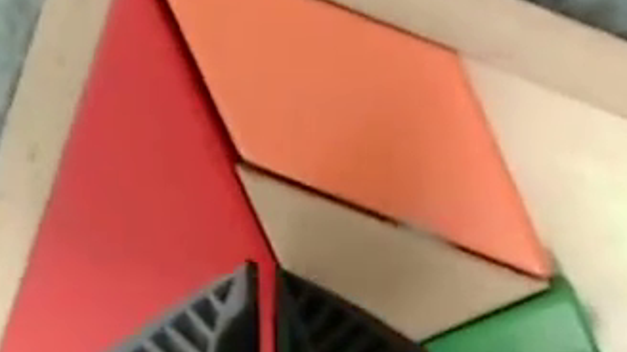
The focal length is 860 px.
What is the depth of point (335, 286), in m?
0.126
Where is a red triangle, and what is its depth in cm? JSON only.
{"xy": [121, 236], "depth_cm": 12.7}
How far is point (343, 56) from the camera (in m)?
0.119
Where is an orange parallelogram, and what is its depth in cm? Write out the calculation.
Position in the image: (350, 111)
Opposite edges: (312, 188), (378, 21)
Apparent size = √((378 − 312)² + (188 − 21)²) = 180 px
True size ≈ 2.5 cm
Depth = focal length × true size ÷ apparent size = 860 × 2.5 ÷ 180 = 11.9 cm
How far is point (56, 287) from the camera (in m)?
0.129
